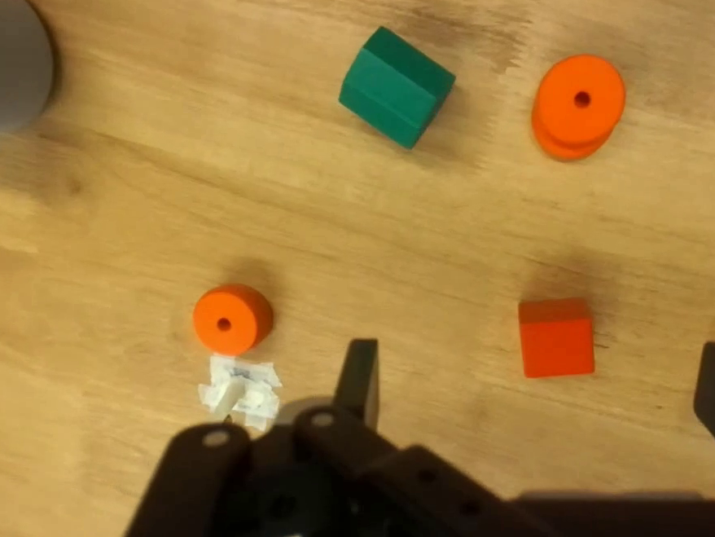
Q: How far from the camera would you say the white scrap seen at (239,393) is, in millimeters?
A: The depth is 335mm.
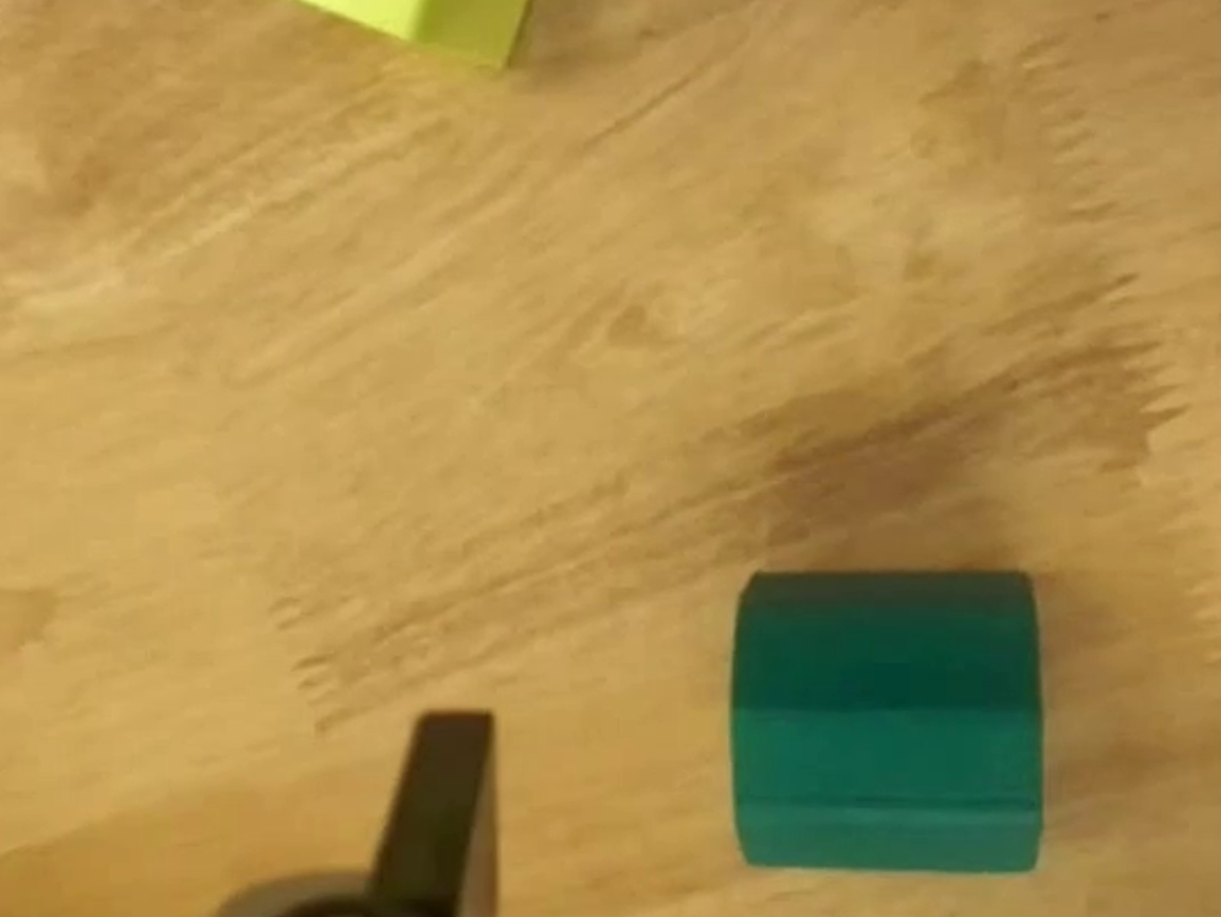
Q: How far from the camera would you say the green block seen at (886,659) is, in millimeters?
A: The depth is 207mm.
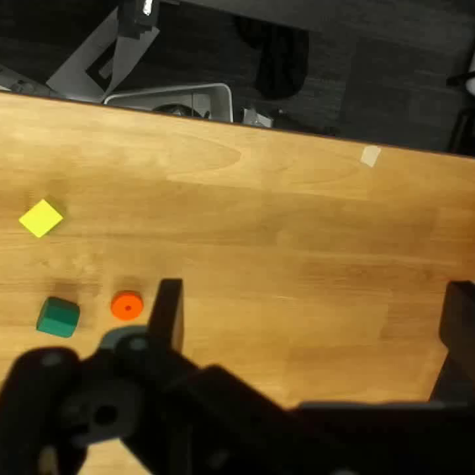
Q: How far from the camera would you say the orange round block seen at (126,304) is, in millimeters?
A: The depth is 576mm.
